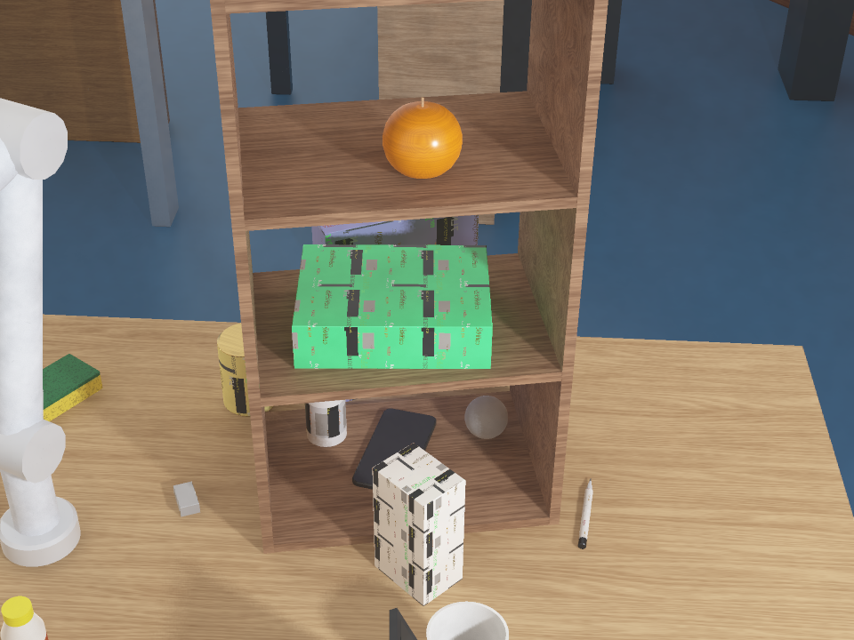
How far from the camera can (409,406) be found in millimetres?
1726

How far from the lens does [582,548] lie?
1.53 meters

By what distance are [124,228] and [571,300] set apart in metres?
2.35

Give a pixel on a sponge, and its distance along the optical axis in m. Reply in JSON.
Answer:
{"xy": [68, 385], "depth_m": 1.730}

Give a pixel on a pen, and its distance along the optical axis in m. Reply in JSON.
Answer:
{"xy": [585, 516], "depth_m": 1.561}

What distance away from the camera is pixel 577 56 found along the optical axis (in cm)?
124.7

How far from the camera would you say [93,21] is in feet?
12.02

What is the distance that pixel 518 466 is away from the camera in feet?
5.35

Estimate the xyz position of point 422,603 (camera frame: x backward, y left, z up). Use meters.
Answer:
(-1.454, 0.006, -0.324)

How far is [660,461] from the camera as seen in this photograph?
165.9 centimetres

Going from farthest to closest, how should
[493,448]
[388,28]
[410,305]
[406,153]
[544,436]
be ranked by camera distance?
[388,28] → [493,448] → [544,436] → [410,305] → [406,153]

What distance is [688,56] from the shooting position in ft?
14.55

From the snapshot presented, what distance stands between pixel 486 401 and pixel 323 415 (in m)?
0.21

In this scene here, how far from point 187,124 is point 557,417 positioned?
9.124 feet

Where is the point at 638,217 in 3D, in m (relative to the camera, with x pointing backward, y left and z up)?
(-3.553, -0.590, 0.287)

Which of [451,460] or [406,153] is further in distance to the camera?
[451,460]

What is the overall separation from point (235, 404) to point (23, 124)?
1.849 feet

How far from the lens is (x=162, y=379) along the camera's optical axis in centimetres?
179.2

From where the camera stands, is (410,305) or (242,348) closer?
(410,305)
